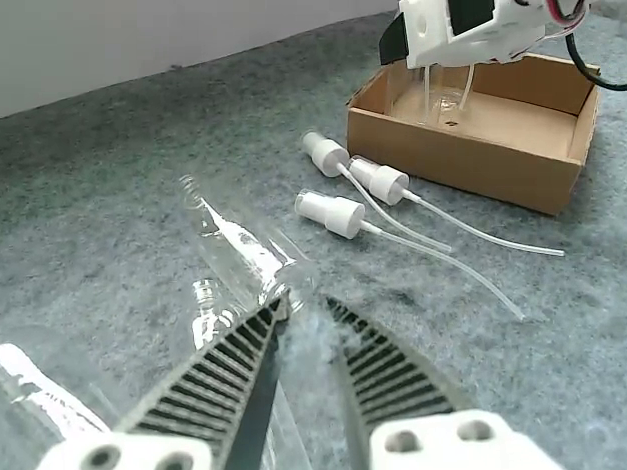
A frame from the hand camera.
In this picture, how far from the camera is the spot at pixel x=212, y=168 (m)? about 0.338 metres
Would you say the spot at pixel x=302, y=220 sits under 0.46 metres away from the camera? yep
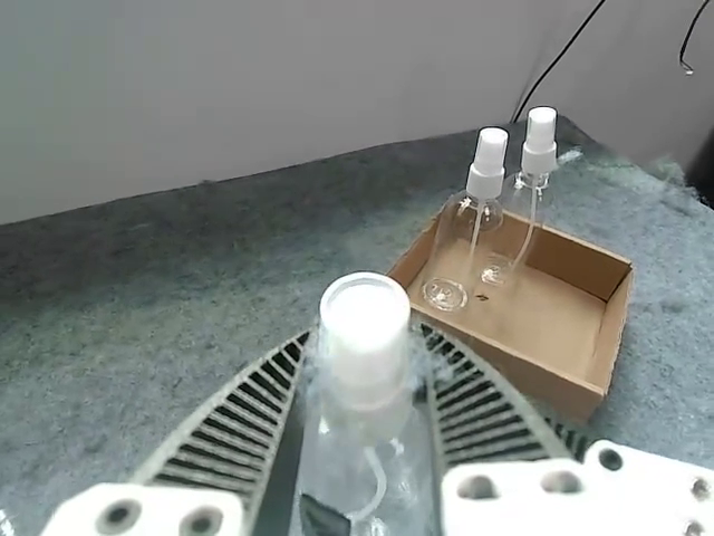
In this picture, how far from the camera is the spot at pixel x=385, y=233 (m)? about 0.465 metres
Would you say the spot at pixel x=592, y=73 sits under 2 metres away from the camera? yep
